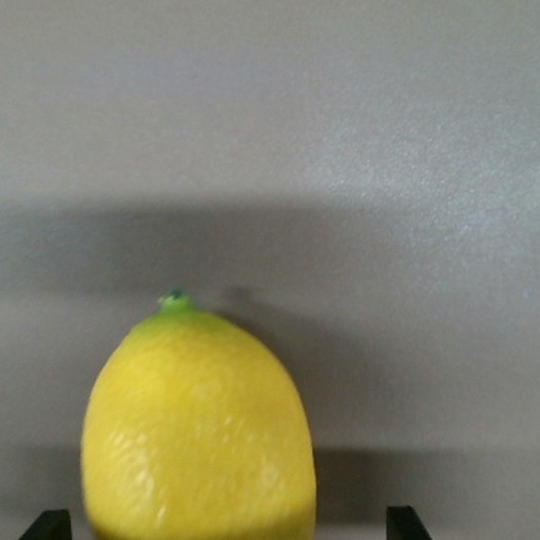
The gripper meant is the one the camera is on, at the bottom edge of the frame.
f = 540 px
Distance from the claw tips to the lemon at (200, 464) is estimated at 0.041m.
